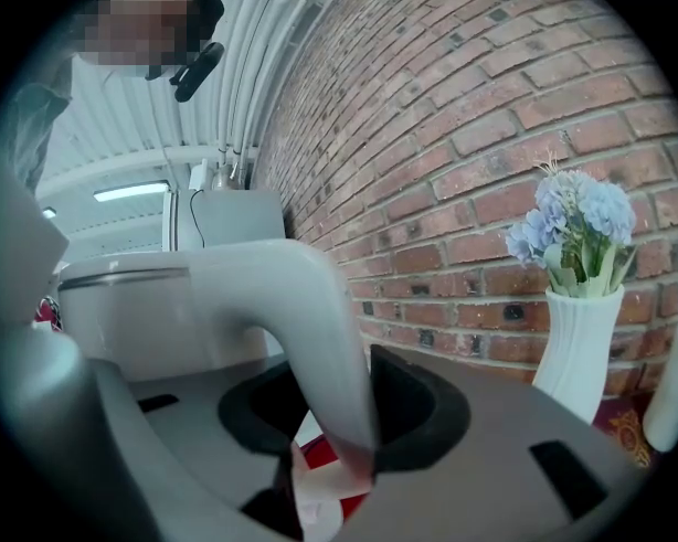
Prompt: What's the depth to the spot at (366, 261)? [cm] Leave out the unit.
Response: 44.5

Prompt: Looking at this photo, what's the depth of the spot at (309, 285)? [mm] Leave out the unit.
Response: 64

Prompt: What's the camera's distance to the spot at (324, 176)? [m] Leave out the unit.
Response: 0.546

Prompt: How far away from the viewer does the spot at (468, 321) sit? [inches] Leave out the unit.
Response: 9.6

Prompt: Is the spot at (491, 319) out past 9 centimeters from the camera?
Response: Yes

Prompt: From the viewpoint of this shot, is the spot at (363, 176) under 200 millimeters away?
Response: No

